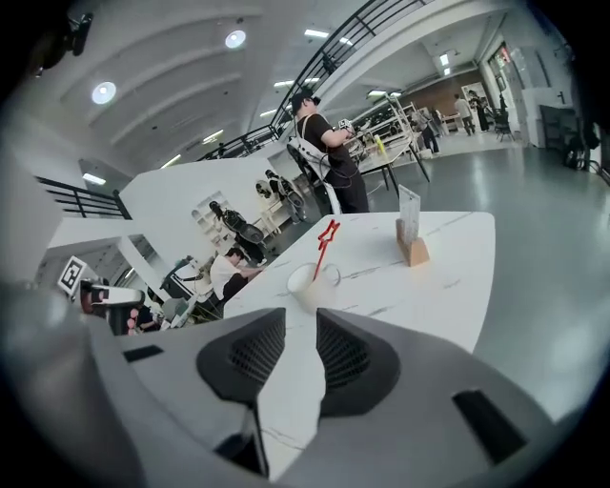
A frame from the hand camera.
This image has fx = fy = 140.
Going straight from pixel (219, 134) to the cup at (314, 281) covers 7708 millimetres.
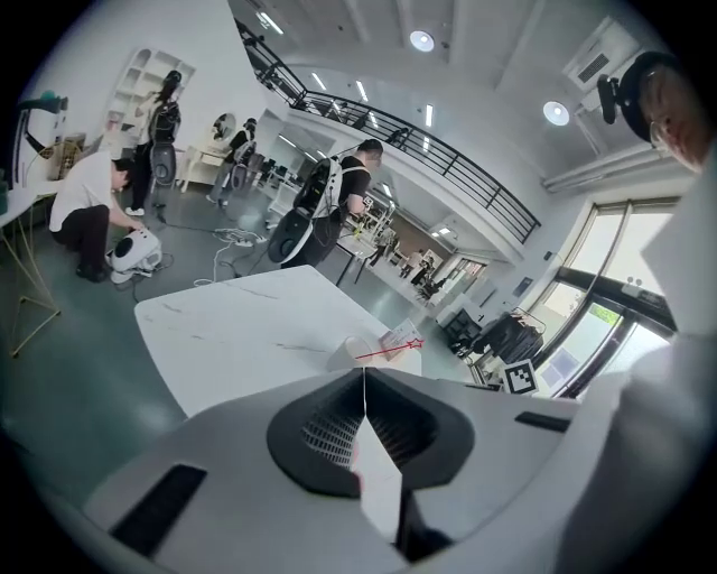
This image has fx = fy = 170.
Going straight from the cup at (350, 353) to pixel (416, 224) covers 5021 millimetres.
